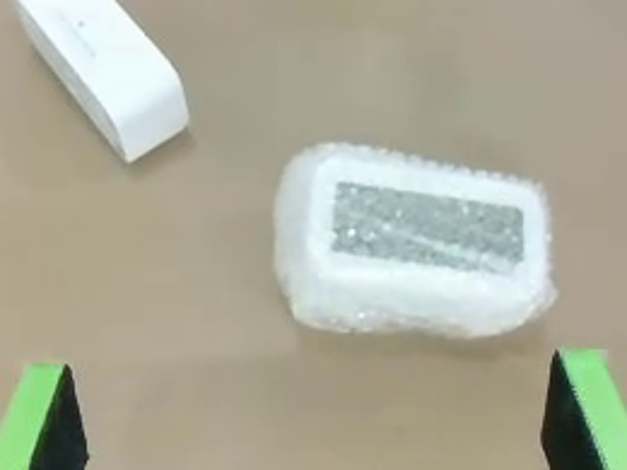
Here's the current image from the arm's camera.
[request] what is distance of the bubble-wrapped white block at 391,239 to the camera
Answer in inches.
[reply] 18.0 inches
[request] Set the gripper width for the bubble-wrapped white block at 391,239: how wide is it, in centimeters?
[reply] 9.2 centimeters
